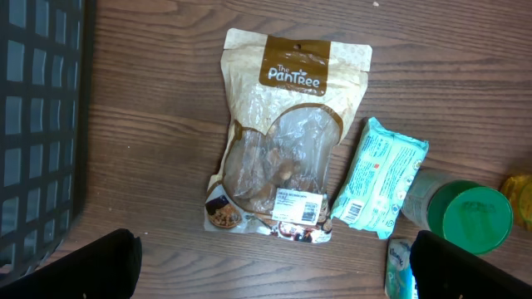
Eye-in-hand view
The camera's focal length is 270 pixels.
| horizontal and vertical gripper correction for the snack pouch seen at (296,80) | 3.0 centimeters to the right and 1.5 centimeters up |
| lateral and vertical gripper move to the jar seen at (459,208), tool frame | 17.5 centimeters to the right and 8.2 centimeters down |
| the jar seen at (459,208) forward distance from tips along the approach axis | 12.4 centimeters |
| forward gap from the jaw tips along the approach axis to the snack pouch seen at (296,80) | 21.0 centimeters |
